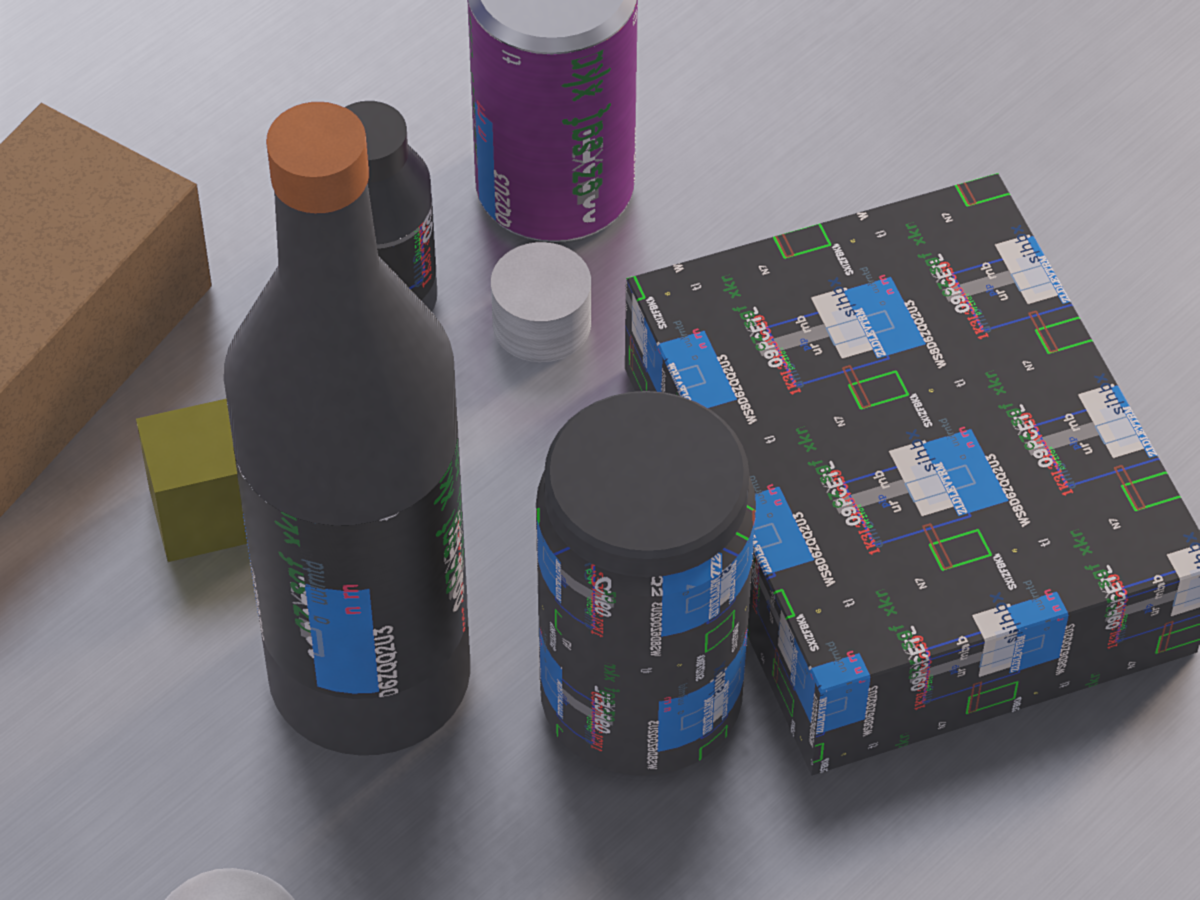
The jar at (644, 581) is how far from the camera? Roughly is fine. Say it as you would aloud.
One hundred thirteen centimetres.
Distance from the cylinder at (541, 302) to the jar at (644, 581)? Roughly is fine. Say it as you would aloud.
Twenty-three centimetres.
How far away from the viewer does pixel (701, 416) sit? Roughly is fine. Say it as you would aloud.
One hundred fifteen centimetres.
What is the depth value of the cylinder at (541, 302)? Roughly is fine. Say it as you would aloud.
One hundred thirty-three centimetres.
Please report the distance between the lens and pixel (976, 433). Roughly is fine. Say it as you would aloud.
One hundred twenty-five centimetres.
Out of the can at (553, 113) and the bottle at (348, 462), which one is the farther away?
The can.
